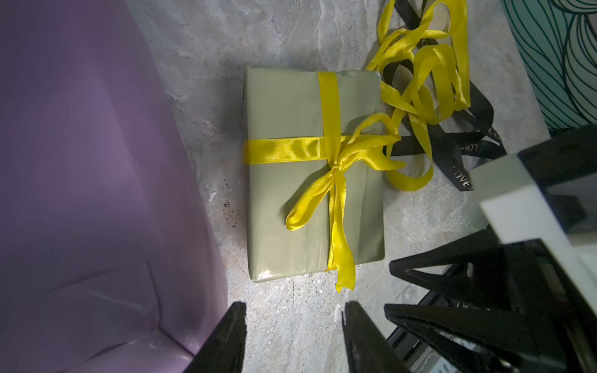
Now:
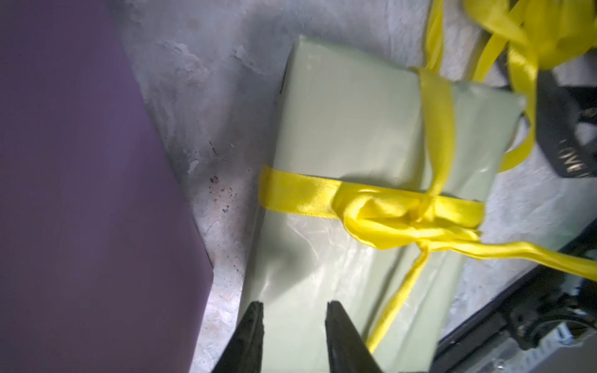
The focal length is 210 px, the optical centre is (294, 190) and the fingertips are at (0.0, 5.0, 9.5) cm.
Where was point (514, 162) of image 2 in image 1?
[425, 182]
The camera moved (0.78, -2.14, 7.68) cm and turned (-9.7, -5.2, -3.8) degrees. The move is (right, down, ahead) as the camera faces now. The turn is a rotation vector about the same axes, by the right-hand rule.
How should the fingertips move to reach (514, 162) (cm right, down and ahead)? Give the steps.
Same point in image 1: (425, 182)
Lens distortion: small
Corrected for the turn = (425, 182) rotated by (9.7, 5.2, 3.8) degrees = (457, 154)
Disparity in x = 457 - 514 = -57 px
Pixels from centre = 457 - 294 = 163 px
Depth = (focal length * move right - pixels from centre * move ahead) / disparity = (210 * 0.78 - 163 * 7.68) / (-57) = (163.8 - 1251.84) / (-57) = -1088.04 / (-57) = 19.1 cm
Right of the camera ~ 20.2 cm
Down from the camera ~ -2.4 cm
From the fingertips = (right, down, depth) - fingertips = (20.2, -2.4, 19.1) - (0.0, 5.0, 9.5) = (20.2, -7.4, 9.6) cm
Between the fingers? no
